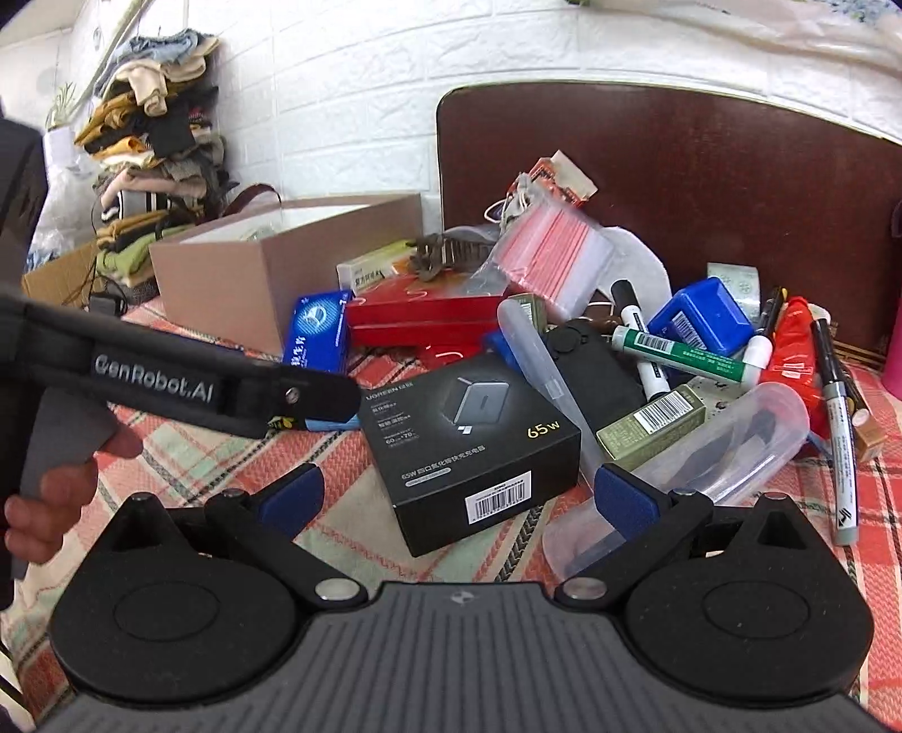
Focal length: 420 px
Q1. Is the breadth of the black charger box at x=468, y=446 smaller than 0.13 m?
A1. yep

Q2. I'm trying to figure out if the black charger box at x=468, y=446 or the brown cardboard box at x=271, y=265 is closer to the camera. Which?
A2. black charger box

